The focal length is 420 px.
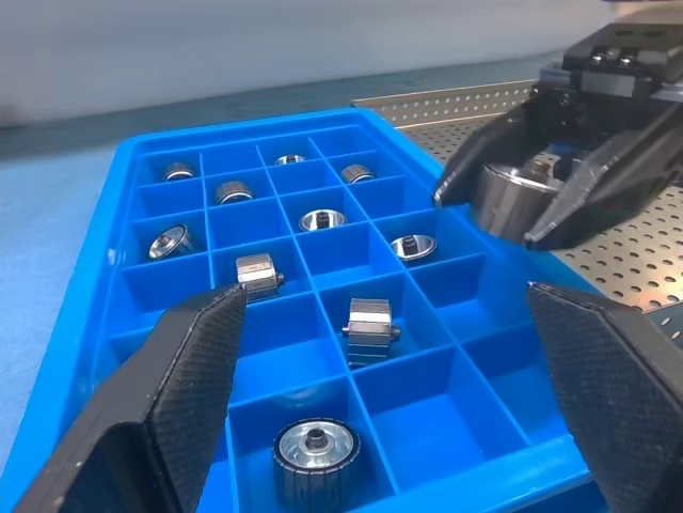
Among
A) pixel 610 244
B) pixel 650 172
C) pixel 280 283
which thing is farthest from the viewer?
pixel 610 244

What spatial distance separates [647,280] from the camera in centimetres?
29.2

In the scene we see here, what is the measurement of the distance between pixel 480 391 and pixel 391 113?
0.44 m

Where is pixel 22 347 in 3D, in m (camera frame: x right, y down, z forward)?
(-0.205, 0.057, 0.263)

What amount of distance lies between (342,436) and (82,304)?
0.14 meters

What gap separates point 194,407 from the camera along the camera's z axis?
7.2 cm

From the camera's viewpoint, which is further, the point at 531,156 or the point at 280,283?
the point at 280,283

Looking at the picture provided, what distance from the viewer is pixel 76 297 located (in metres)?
0.20

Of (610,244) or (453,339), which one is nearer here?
(453,339)

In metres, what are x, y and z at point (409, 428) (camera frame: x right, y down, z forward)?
(0.032, 0.081, 0.201)

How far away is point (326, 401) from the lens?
0.638 feet

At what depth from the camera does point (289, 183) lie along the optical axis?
0.36 meters

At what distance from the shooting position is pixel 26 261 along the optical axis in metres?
0.34

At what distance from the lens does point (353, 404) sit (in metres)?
0.19

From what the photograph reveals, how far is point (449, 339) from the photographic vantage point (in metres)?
0.21

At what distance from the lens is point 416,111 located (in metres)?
0.55

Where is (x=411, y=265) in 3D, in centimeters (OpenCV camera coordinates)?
(4.6, 0.4, 28.1)

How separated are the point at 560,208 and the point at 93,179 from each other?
0.48m

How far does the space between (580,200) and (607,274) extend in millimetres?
199

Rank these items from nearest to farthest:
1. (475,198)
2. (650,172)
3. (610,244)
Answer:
(650,172) → (475,198) → (610,244)

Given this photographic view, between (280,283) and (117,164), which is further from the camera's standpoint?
(117,164)

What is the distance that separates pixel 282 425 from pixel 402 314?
0.327ft

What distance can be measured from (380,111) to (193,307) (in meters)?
0.51
